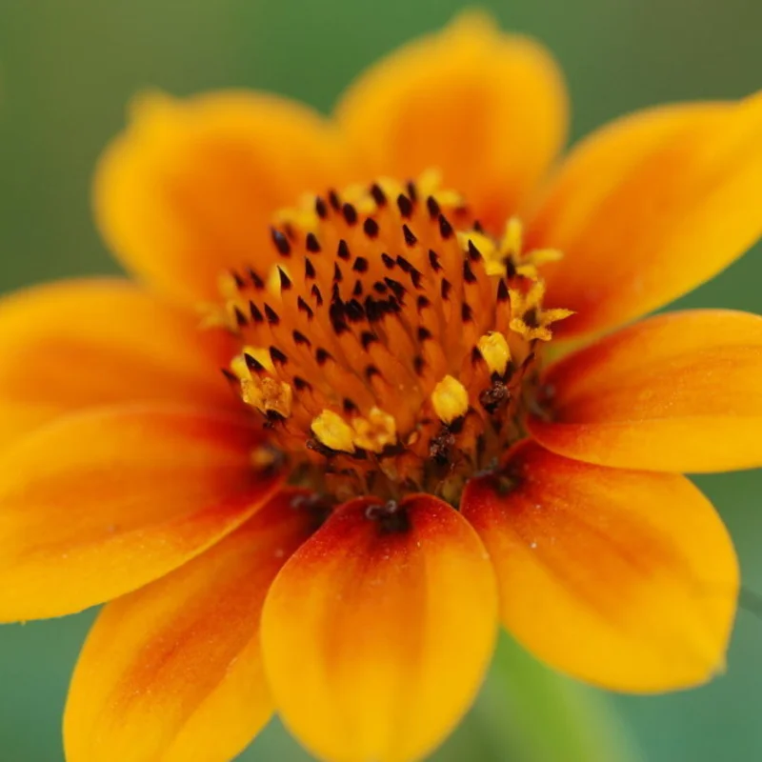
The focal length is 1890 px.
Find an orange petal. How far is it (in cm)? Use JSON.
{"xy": [609, 570], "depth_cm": 6.3}
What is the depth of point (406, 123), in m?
0.087
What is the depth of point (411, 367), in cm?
7.1
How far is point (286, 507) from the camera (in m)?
0.073
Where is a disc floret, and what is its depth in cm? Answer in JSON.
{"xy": [388, 339], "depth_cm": 7.2}
